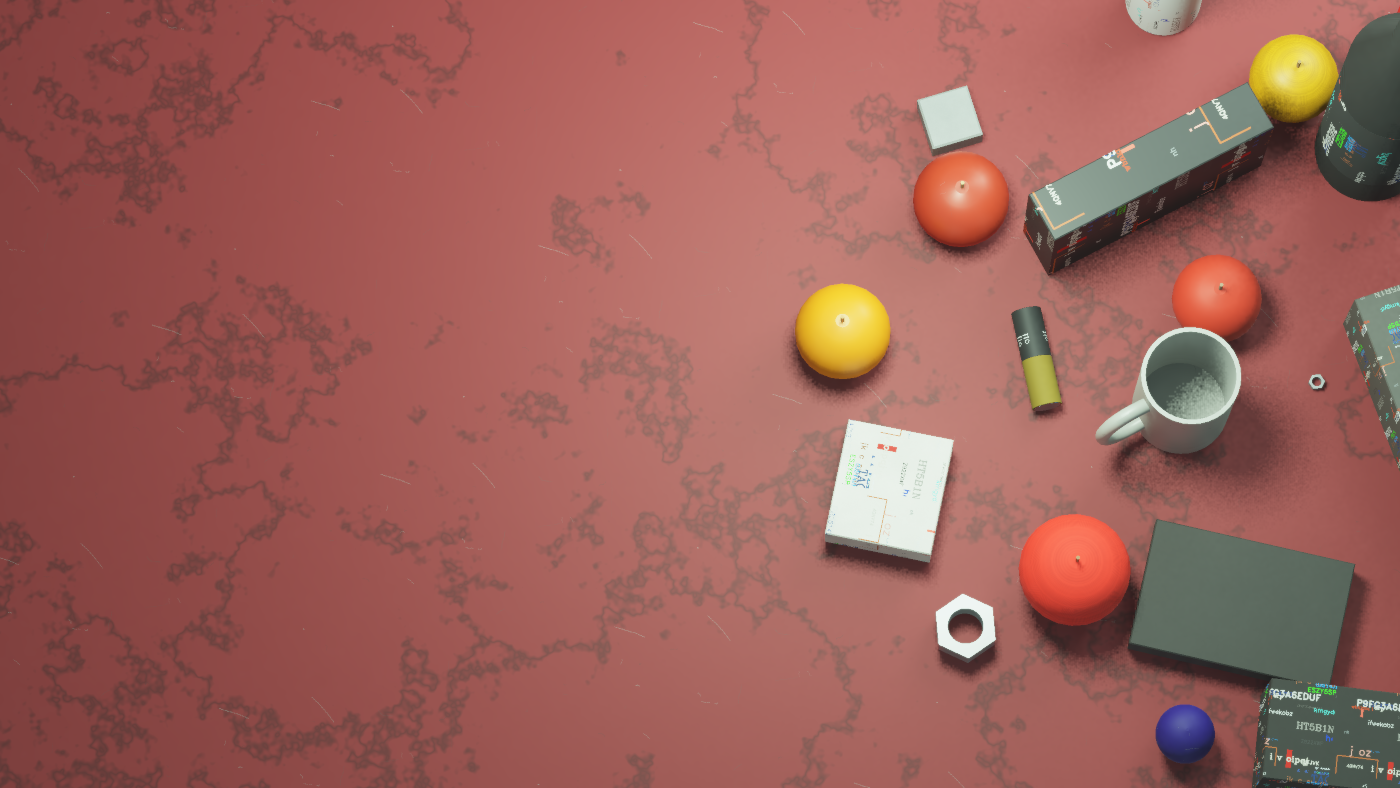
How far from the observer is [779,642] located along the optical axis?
2706mm

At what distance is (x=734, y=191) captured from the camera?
9.121ft

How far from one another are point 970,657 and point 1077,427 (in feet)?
0.594

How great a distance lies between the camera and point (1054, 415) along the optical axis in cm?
273.4

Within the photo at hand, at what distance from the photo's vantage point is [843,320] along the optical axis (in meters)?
2.689

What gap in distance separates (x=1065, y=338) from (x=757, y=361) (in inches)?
8.44

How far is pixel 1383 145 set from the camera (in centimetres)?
263.1

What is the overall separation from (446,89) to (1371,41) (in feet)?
2.167

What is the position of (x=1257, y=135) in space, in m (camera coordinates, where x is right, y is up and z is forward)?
(0.377, 0.175, 2.677)

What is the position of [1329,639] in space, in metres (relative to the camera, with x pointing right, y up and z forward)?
(0.424, -0.166, 2.669)

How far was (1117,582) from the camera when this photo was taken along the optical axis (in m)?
2.649

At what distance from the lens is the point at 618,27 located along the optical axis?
281.1 centimetres

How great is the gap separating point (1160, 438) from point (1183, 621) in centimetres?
12.6

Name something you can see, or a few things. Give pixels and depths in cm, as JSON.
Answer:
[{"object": "ball", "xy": [1185, 734], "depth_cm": 264.1}, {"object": "mug", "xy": [1179, 393], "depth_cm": 273.0}]

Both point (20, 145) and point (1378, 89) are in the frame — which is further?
point (20, 145)

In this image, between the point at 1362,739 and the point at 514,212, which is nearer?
the point at 1362,739

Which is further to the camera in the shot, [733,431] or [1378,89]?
[733,431]

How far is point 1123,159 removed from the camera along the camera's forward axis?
2677mm
